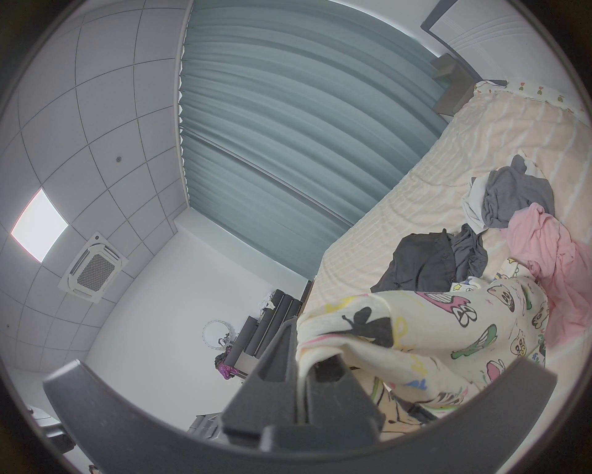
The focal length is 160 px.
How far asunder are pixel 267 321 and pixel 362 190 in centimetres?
234.3

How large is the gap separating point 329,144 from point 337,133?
0.401 feet

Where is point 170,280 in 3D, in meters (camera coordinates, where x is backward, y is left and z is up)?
(-2.430, 2.316, -0.810)

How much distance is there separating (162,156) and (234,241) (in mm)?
1872

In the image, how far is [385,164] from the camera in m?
1.163

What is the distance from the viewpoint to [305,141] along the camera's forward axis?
1298 mm

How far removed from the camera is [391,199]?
3.124ft

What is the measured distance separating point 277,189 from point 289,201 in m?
0.201

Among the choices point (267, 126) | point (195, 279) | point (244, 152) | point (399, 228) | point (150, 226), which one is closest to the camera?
point (399, 228)

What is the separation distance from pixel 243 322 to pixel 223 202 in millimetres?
2082

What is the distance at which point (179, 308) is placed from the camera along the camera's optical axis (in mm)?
2262

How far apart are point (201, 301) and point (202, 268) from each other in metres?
0.630

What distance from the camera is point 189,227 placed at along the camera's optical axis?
272.9 cm

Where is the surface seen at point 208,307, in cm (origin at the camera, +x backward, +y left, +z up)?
(-245.6, 153.3, -124.8)

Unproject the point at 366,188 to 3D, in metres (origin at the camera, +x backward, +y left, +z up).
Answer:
(-1.390, -0.664, 0.449)

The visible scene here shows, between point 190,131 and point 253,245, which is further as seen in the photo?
point 253,245

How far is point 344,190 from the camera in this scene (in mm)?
1492

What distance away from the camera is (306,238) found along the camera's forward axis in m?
2.215

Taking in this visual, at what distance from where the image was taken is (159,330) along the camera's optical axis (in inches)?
76.72

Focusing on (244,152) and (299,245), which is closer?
(244,152)

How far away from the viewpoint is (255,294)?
2.823 meters

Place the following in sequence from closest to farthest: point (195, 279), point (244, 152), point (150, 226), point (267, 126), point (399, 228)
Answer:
point (399, 228) < point (267, 126) < point (244, 152) < point (150, 226) < point (195, 279)

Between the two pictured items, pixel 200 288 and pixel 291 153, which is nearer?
pixel 291 153
